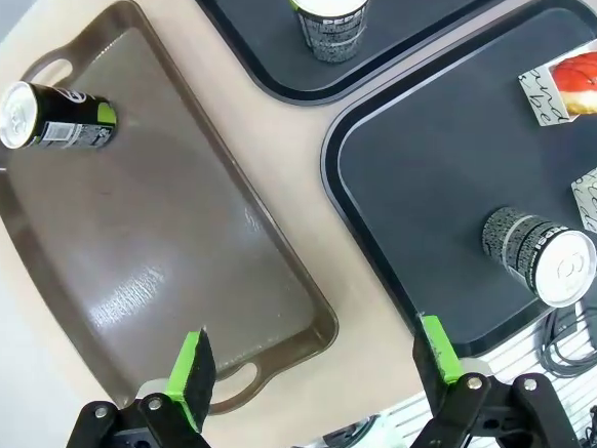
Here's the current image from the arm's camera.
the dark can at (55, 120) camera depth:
23.8 centimetres
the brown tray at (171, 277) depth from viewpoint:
35.2 centimetres
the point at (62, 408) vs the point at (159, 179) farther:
The point at (62, 408)
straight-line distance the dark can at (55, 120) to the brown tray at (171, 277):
18.6 centimetres
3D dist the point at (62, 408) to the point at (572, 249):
63.4 centimetres
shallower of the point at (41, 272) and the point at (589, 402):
The point at (41, 272)
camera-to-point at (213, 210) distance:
33.4 centimetres
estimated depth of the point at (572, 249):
19.4 centimetres
